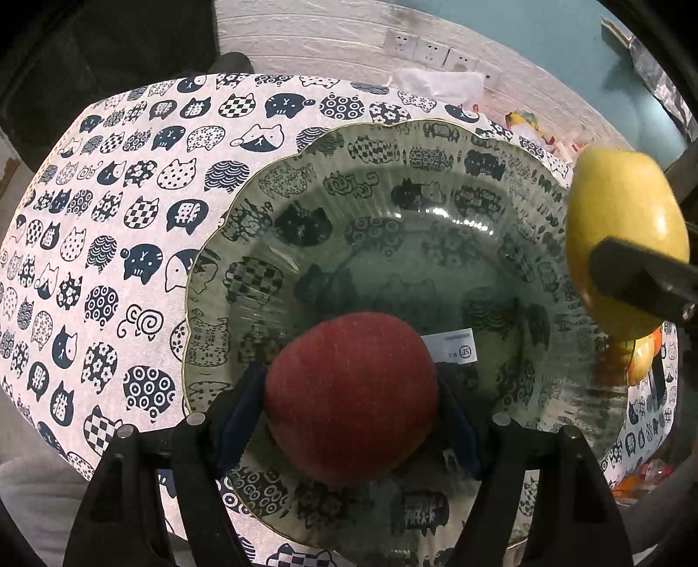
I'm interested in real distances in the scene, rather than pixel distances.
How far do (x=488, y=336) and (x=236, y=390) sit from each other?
14.1 cm

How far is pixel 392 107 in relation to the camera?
211 millimetres

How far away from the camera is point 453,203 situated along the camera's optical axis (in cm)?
18.2

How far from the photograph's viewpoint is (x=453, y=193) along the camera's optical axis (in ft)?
0.605

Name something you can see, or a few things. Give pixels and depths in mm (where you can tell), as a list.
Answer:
- small white label (454,347): 144 mm
- red apple (351,397): 77 mm
- translucent green glass plate (244,227)

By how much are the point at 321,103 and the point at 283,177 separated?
0.341 feet

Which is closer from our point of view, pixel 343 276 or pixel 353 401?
pixel 353 401

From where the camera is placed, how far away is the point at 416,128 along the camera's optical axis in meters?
0.151

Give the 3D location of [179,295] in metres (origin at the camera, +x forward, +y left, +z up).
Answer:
(0.157, 0.115, -0.001)

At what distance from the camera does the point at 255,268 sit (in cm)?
16.8

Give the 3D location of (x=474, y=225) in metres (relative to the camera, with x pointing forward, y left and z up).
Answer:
(0.173, -0.091, 0.050)

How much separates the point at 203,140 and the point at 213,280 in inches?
5.88

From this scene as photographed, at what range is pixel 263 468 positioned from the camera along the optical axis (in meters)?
0.115

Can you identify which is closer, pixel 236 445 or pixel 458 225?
pixel 236 445

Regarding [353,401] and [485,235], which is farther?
[485,235]

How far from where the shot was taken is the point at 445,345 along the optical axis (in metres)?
0.144

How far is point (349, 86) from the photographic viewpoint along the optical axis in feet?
0.680
